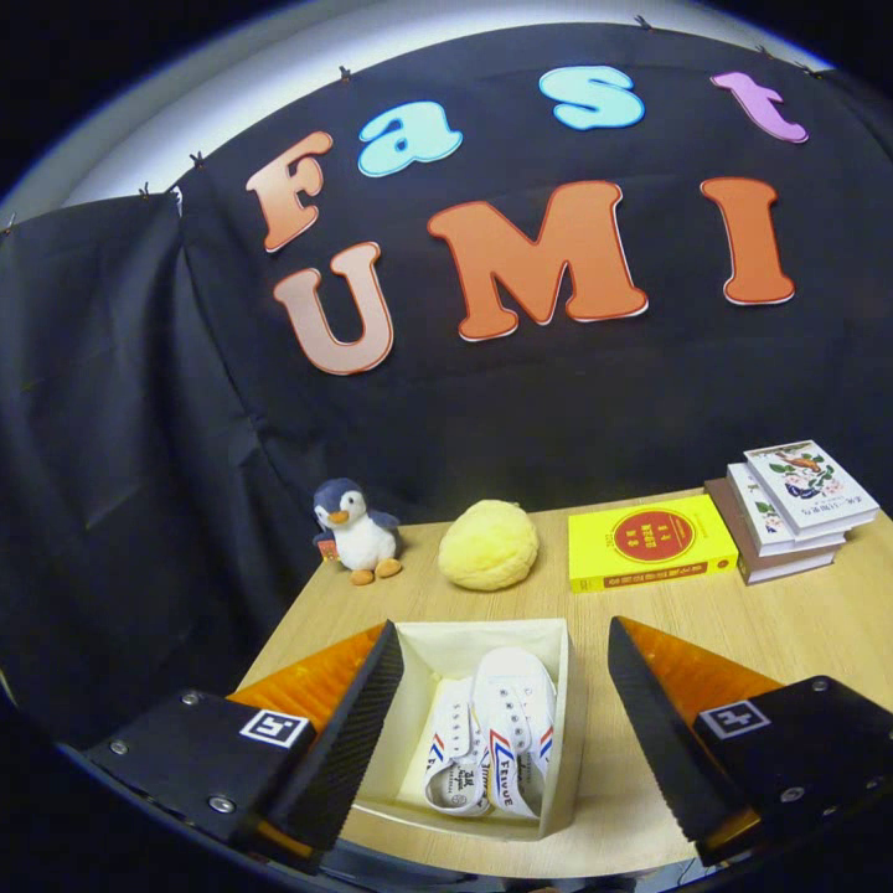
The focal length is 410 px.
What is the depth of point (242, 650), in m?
0.864
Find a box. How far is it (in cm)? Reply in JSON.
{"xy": [567, 732], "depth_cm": 26.0}
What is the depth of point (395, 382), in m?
0.833
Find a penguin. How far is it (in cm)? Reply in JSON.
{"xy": [356, 531], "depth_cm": 70.0}
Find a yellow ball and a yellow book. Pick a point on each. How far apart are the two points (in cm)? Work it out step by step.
Yellow ball: at (489, 543), depth ≈ 60.0 cm
Yellow book: at (648, 546), depth ≈ 57.7 cm
Offset across the image ≈ 24.0 cm
Depth offset = 60.0 − 57.7 = 2.3 cm
Distance = √(offset across the image² + depth offset²) = √(24.0² + 2.3²) = 24.1 cm
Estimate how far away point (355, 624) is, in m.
0.625
